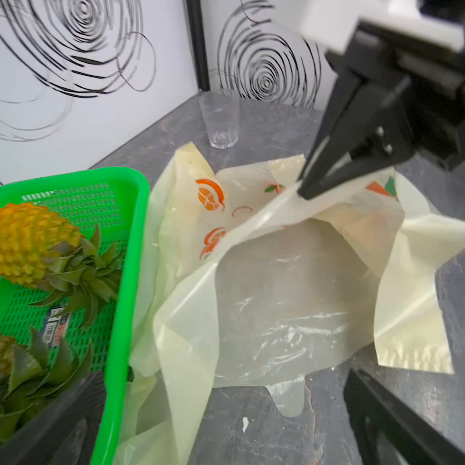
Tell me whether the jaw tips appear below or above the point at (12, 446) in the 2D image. In the 2D image, the jaw tips are above the point at (12, 446).
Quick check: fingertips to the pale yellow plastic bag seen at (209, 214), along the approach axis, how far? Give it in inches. I'd say 12.5in.
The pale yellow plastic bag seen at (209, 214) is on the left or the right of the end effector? The answer is left.
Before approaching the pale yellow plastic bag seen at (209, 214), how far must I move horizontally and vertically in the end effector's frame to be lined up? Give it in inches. You'd move 0.9in to the left and 2.7in down.
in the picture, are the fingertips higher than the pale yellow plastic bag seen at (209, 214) No.
